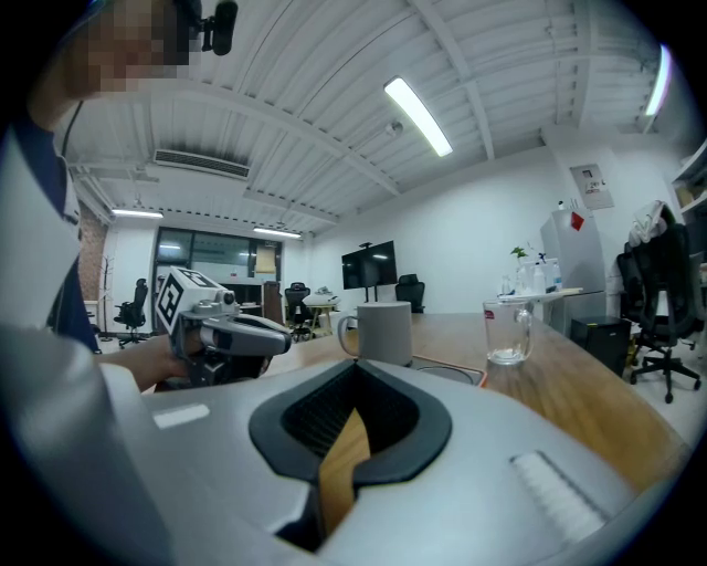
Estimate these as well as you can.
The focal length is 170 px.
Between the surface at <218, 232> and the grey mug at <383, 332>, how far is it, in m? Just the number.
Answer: 5.26
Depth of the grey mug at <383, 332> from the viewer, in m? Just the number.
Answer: 0.22
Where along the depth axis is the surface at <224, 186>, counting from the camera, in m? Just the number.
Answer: 2.02
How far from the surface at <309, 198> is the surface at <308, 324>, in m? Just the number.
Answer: 2.69
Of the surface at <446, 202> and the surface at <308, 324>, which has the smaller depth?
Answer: surface at <446, 202>
